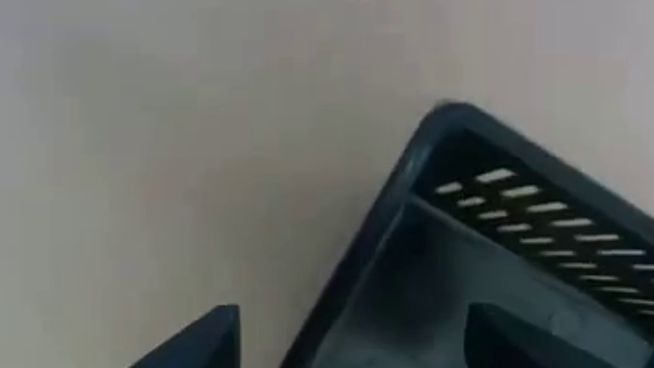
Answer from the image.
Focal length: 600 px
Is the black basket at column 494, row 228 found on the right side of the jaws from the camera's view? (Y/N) Y
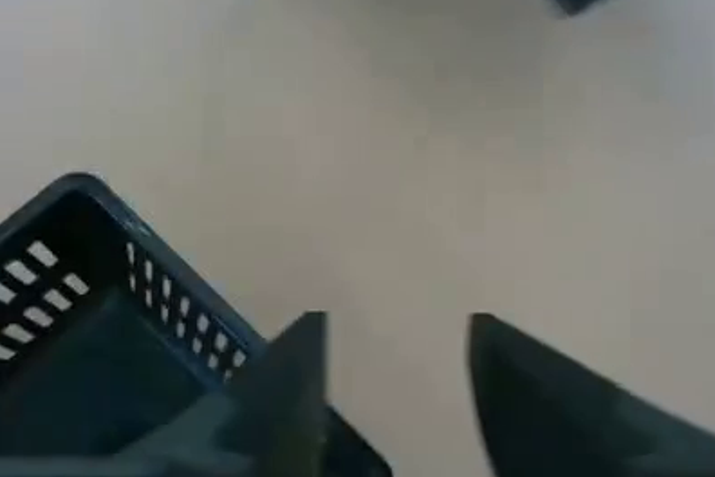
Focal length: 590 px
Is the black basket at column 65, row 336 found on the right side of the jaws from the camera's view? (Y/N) N
